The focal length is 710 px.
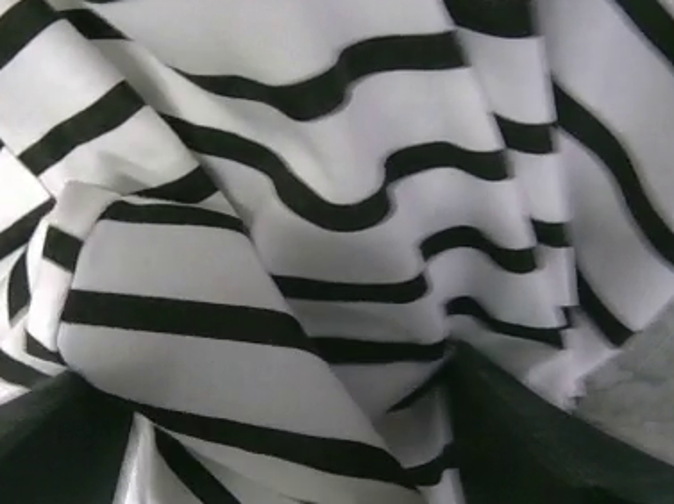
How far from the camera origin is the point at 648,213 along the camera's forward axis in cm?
11.8

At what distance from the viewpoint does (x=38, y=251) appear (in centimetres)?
12.0

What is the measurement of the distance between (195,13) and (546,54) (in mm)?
54

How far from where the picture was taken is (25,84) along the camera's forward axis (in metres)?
0.115

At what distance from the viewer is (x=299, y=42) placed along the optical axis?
0.094 meters

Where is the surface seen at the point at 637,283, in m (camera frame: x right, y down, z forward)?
(0.053, 0.006, 0.125)

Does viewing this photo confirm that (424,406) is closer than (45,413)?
No

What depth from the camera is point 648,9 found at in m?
0.106

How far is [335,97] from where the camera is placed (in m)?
0.099

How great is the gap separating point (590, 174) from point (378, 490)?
0.063m

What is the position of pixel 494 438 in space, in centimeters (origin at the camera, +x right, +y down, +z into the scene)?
(2.4, 2.8, 10.6)

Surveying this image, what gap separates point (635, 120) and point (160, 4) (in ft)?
0.243

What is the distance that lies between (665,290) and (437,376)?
4.3 cm

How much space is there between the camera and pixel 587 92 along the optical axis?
0.367 ft

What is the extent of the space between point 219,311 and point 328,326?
2.0cm

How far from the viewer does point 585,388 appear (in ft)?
0.504

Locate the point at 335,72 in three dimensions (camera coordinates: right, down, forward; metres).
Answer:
(0.000, -0.025, 0.097)

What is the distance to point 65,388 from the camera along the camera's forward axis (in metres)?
0.109

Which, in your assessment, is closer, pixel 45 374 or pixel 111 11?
pixel 111 11

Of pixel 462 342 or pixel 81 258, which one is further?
pixel 462 342

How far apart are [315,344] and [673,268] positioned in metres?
0.063
